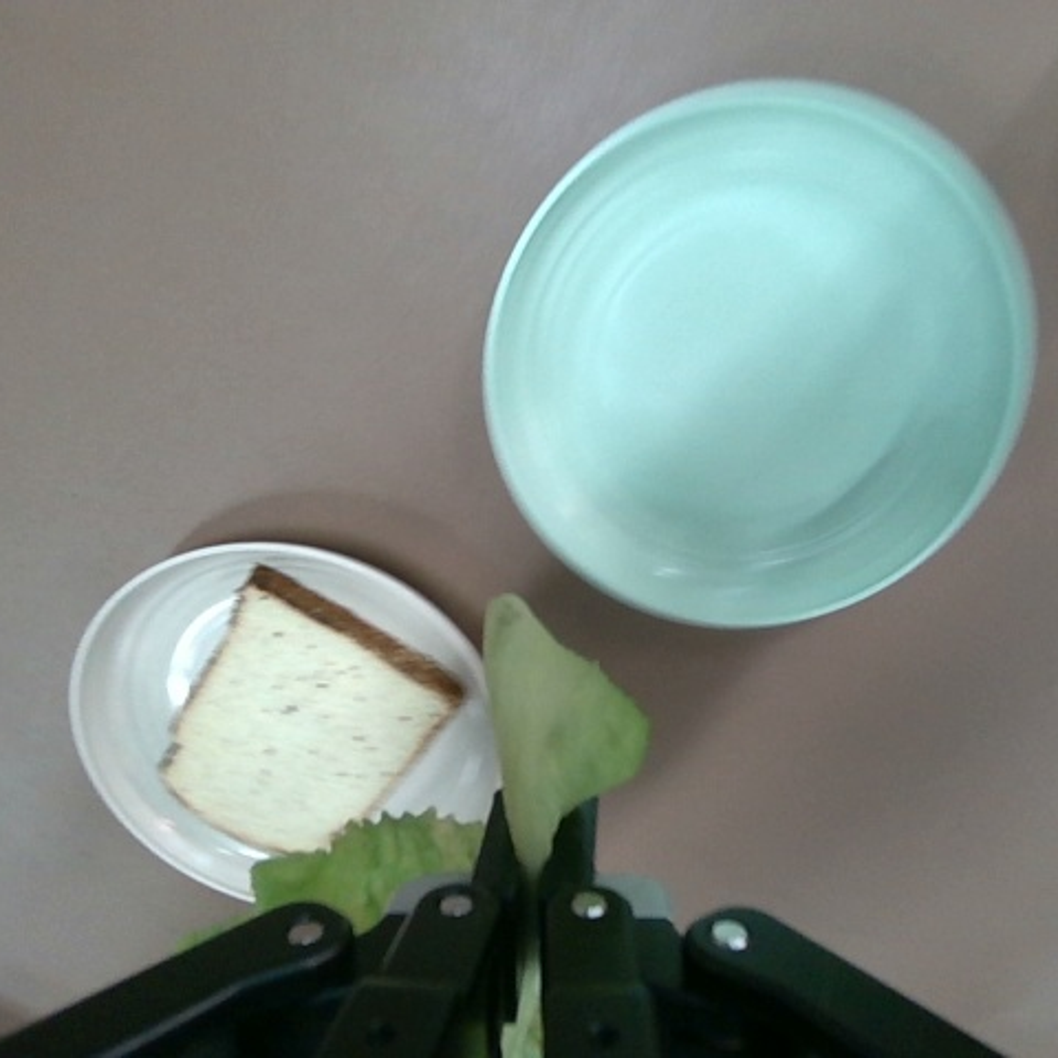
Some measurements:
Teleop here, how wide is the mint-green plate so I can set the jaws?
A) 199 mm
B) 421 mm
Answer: A) 199 mm
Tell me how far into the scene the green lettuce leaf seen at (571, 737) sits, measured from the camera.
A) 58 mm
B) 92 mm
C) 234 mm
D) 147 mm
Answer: D) 147 mm
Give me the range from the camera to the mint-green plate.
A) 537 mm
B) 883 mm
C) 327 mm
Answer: C) 327 mm
